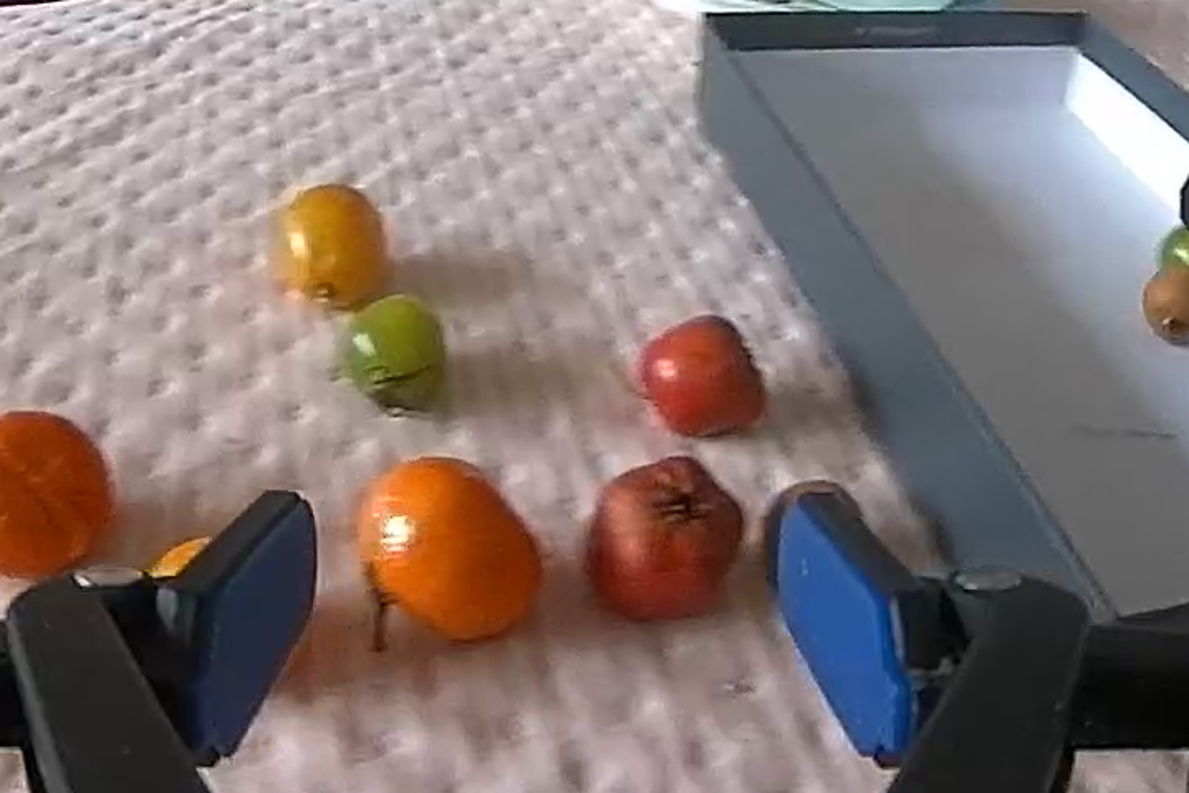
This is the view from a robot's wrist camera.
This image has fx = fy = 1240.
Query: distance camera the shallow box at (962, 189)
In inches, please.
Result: 16.9
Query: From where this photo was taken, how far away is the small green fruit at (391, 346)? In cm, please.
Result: 31.2
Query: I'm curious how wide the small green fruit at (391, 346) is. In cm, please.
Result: 2.7
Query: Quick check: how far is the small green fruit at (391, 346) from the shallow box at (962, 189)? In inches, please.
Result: 8.9
